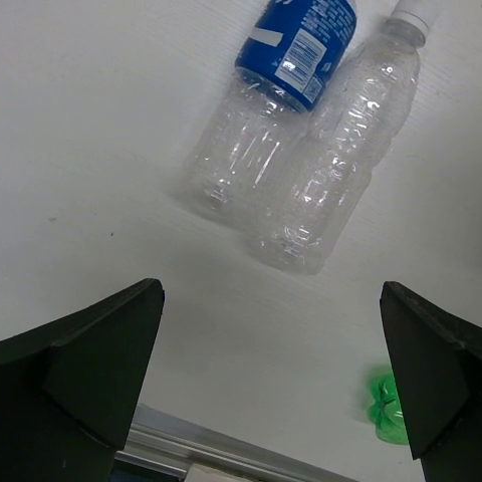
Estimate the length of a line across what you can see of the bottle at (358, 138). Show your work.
True size ≈ 5.9 cm
Endpoints: (314, 113), (385, 153)
Apparent size = √((385 − 314)² + (153 − 113)²) = 81 px
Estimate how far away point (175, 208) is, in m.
0.326
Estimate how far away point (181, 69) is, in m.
0.302
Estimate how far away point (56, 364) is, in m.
0.083
